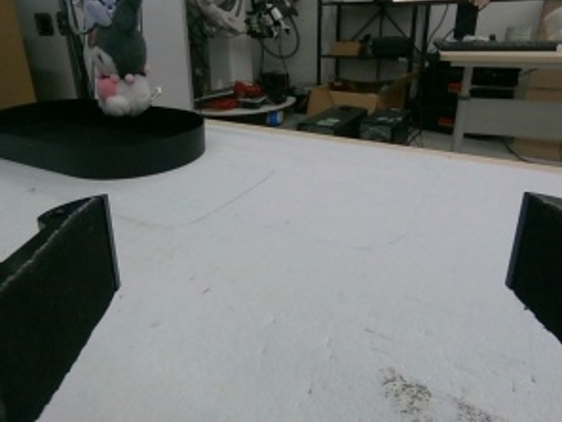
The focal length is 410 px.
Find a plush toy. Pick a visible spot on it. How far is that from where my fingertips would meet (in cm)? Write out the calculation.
Where the fingertips would meet: at (300, 217), depth ≈ 11.2 cm
Plush toy: at (118, 50), depth ≈ 42.9 cm
Ahead = object depth - fingertip depth = 42.9 - 11.2 = 31.7 cm
Right of the fingertips ≈ -16.4 cm
Down from the fingertips ≈ -15.5 cm
Distance = sqrt(ahead^2 + right^2 + down^2) = sqrt(31.7^2 + (-16.4)^2 + (-15.5)^2) = 38.9 cm
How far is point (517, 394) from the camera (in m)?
0.154
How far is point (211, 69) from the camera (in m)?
3.094
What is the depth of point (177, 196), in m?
0.331
